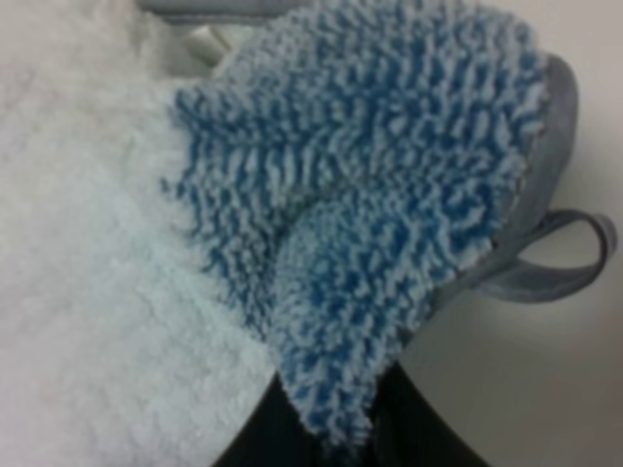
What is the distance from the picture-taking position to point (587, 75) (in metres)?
0.171

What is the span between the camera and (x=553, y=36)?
0.554ft

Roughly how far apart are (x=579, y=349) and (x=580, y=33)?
0.316ft

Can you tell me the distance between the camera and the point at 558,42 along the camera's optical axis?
0.169 metres

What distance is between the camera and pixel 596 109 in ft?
0.569

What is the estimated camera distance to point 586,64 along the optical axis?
0.560ft

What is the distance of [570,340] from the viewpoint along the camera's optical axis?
18.9cm

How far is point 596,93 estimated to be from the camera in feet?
0.566

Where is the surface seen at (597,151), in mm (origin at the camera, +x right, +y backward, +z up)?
(83, -175, 25)

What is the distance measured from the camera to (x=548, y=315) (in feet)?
0.614

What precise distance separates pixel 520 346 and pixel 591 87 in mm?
81

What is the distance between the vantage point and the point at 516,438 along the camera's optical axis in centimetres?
19.3

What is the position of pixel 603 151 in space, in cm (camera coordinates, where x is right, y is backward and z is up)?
(8.5, -17.6, 2.5)

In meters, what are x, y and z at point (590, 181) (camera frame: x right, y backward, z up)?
(0.081, -0.175, 0.016)

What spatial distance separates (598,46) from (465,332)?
3.60 inches

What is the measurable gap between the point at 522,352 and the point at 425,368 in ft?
0.102

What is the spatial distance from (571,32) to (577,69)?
0.034 feet
